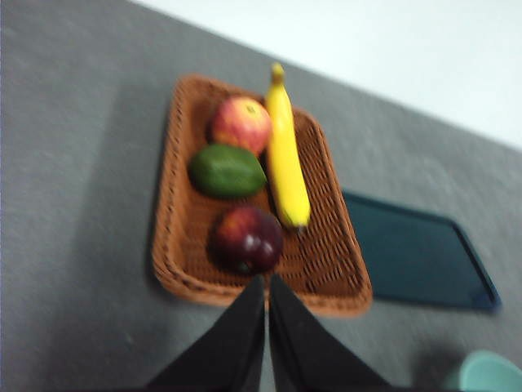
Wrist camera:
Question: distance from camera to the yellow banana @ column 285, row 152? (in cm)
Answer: Approximately 42.9 cm.

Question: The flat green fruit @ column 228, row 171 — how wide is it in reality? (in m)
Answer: Approximately 0.055 m.

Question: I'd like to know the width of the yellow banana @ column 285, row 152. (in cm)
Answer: Approximately 3.6 cm.

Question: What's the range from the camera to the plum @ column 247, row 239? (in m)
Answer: Approximately 0.316 m.

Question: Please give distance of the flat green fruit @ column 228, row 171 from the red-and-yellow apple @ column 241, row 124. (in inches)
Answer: Approximately 2.5 in.

